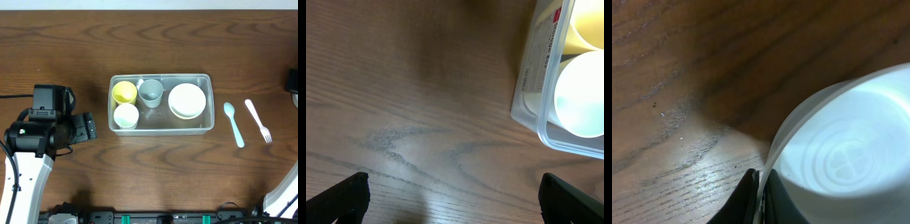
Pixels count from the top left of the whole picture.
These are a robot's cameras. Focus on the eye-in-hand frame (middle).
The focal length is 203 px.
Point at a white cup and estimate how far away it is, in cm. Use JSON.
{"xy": [592, 93], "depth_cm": 18.9}
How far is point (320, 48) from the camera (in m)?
0.23
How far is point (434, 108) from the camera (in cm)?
25.7
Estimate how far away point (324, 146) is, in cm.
24.8
